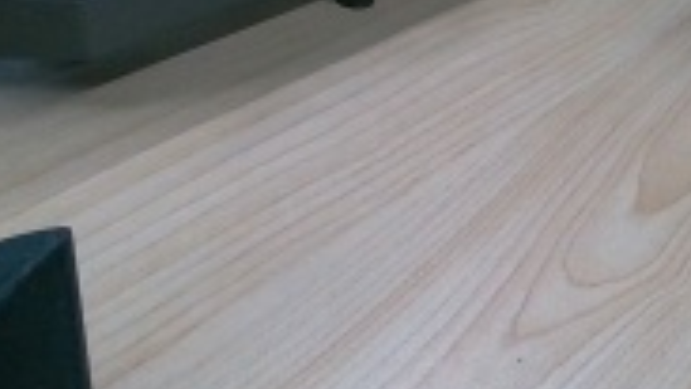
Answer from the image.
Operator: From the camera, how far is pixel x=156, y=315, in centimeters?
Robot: about 19.6 centimeters
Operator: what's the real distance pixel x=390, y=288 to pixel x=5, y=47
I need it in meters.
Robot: about 0.134 meters
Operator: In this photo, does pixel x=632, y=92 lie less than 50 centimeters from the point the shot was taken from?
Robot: yes
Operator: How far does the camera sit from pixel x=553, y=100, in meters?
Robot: about 0.295 meters
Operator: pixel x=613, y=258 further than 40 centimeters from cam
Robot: no
